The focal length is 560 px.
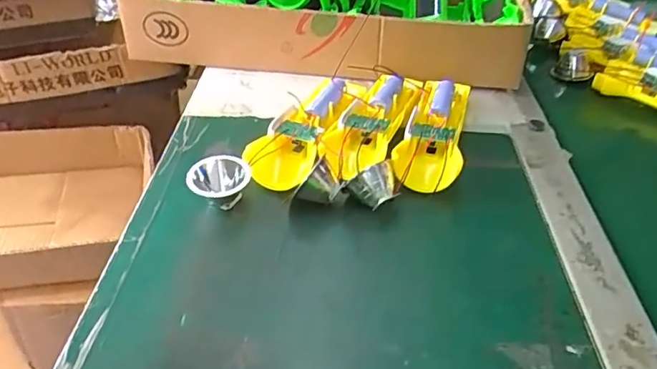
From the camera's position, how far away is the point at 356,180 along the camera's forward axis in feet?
1.308

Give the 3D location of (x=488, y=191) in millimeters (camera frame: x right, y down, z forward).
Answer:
(124, 5, 433)

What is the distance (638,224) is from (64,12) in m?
0.764

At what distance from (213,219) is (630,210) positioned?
1.555ft

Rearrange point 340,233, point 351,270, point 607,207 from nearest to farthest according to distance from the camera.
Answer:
point 351,270 → point 340,233 → point 607,207

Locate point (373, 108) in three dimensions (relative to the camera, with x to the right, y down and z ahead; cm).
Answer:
(3.8, -6.5, 47.8)

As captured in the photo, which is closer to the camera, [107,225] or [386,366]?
[386,366]

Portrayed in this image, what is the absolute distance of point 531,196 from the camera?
427mm

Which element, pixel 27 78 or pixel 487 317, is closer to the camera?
pixel 487 317

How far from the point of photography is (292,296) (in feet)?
1.125

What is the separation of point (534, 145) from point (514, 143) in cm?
1.8

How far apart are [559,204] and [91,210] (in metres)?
0.565

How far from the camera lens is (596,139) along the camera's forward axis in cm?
61.2

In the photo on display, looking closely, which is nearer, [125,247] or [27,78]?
[125,247]

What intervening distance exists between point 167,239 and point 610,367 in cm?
28.1

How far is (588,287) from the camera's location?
360 mm

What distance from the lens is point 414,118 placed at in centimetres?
47.3

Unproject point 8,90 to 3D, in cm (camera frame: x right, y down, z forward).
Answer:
(-39.6, -11.7, 69.3)

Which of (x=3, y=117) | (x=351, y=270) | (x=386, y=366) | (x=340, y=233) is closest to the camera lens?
(x=386, y=366)

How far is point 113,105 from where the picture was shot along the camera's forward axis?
72.5 cm

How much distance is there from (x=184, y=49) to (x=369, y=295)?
371mm

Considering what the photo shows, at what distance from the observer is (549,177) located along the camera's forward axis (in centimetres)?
45.1

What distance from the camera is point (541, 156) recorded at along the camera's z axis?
0.480 metres
